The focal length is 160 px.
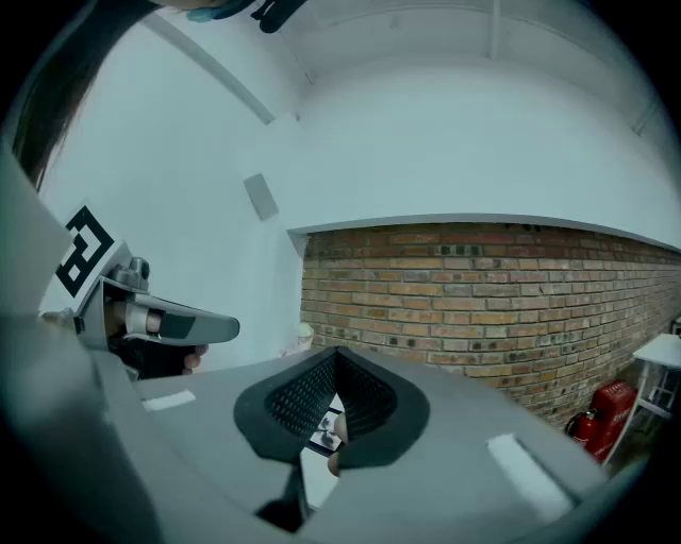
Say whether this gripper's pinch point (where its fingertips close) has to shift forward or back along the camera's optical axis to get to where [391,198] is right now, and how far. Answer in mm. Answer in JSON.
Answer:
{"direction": "forward", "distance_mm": 497}

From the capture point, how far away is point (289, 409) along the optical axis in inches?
2.44

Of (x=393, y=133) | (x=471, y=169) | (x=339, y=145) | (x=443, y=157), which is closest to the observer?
(x=471, y=169)

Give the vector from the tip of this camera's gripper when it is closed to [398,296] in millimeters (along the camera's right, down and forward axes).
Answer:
(271, 69, 577)

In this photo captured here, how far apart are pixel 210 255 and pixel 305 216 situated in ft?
1.52

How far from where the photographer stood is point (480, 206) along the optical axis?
18.37 inches

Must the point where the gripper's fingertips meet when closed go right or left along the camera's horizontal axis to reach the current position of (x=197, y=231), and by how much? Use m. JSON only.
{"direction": "left", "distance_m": 0.559}

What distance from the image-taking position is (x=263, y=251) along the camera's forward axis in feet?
2.44

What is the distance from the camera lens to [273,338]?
2.358 ft

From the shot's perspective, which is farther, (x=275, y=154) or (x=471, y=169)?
(x=275, y=154)

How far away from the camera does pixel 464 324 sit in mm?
558

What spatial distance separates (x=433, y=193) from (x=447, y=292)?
0.41 metres

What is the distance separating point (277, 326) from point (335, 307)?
1.006ft

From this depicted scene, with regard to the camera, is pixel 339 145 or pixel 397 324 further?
pixel 339 145

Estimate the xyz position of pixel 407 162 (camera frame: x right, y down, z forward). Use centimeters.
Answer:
(29.7, -47.4, 59.4)

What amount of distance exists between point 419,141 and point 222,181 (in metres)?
0.93

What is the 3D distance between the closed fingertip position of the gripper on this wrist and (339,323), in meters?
0.69

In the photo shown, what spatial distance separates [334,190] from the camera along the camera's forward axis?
27.88 inches

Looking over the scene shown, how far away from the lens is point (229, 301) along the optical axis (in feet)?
2.02

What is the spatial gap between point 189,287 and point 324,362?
2.234ft

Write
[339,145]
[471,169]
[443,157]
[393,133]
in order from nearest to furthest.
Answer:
[471,169]
[443,157]
[393,133]
[339,145]

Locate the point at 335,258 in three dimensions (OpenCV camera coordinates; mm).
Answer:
(-18, -58, 827)

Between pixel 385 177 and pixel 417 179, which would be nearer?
pixel 417 179

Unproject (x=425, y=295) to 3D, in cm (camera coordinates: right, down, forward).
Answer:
(37.2, 11.4, 64.1)

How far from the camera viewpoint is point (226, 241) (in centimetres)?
61.6

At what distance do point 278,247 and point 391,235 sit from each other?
542mm

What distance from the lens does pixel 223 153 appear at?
1.848ft
